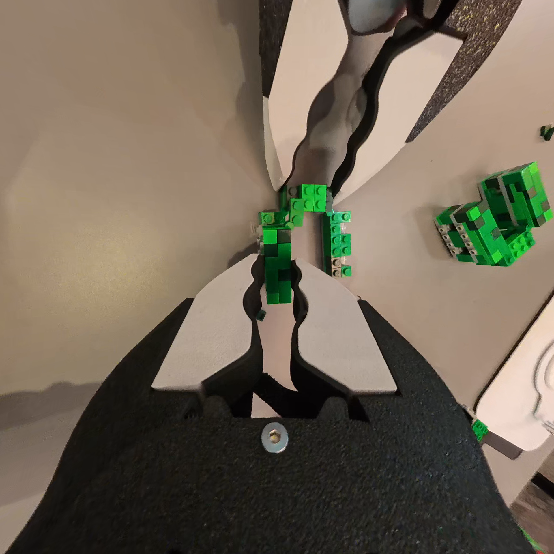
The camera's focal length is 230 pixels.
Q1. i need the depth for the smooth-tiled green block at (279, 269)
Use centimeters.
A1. 14.1 cm

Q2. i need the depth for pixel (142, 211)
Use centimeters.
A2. 14.8 cm

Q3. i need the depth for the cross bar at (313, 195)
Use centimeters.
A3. 14.5 cm

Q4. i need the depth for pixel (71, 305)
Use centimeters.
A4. 14.9 cm

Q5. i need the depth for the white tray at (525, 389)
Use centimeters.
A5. 28.2 cm

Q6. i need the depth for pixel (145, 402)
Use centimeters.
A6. 5.9 cm

